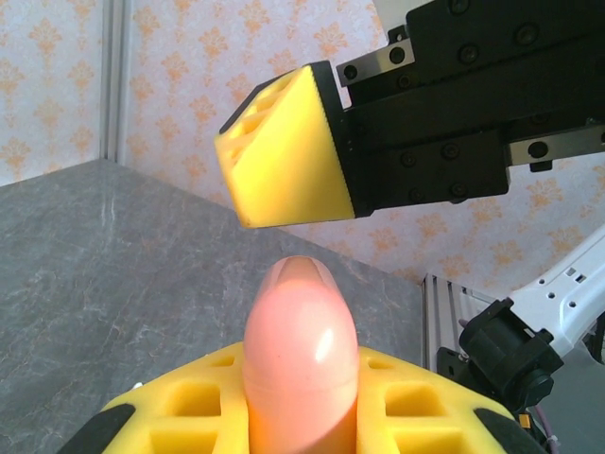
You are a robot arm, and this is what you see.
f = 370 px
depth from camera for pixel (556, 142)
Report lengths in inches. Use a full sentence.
From where the picture was taken, pixel (556, 142) is about 4.9 inches away.
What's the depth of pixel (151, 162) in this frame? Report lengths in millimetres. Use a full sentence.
Measured from the camera, pixel (151, 162) is 821 millimetres away.
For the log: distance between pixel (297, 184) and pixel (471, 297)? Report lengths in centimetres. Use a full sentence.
In the real scene, pixel (297, 184) and pixel (471, 297) are separated by 68.2 centimetres, point to point.
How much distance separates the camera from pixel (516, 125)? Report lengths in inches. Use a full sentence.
Measured from the camera, pixel (516, 125) is 5.1 inches away.
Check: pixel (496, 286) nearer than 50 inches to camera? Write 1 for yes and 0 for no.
1
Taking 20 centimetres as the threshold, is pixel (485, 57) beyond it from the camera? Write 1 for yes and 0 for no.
0
